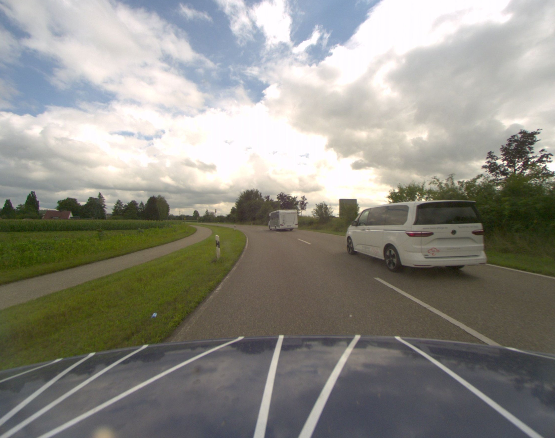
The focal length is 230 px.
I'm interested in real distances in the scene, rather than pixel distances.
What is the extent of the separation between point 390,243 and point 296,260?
3.98 metres

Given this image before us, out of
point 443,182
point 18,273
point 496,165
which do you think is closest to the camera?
point 18,273

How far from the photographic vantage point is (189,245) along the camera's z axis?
16.8 m

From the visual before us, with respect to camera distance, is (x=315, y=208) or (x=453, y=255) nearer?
(x=453, y=255)

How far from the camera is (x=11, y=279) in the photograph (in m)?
7.34

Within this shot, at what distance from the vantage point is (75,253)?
11.3m

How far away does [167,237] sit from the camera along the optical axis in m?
22.1

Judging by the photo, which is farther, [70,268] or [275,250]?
[275,250]

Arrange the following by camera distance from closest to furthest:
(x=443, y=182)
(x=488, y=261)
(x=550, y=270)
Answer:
(x=488, y=261) → (x=550, y=270) → (x=443, y=182)

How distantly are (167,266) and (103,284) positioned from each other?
2.43 m

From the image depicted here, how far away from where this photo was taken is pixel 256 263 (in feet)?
29.3

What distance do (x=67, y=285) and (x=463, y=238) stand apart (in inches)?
398

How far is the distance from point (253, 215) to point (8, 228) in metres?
50.5

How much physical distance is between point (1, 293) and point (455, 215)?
1103 centimetres

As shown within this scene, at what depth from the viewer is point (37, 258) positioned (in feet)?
31.7

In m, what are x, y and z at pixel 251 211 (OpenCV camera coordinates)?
(-7.80, -2.20, 69.41)

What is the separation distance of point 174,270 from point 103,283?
6.69 feet

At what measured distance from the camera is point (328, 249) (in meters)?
11.7

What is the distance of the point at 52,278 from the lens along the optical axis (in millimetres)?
8035

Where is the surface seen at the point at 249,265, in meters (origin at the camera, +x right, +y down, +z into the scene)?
(-1.04, 1.76, 8.44)

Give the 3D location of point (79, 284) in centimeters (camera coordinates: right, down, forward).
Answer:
(-591, 195, 686)

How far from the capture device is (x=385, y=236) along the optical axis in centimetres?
620
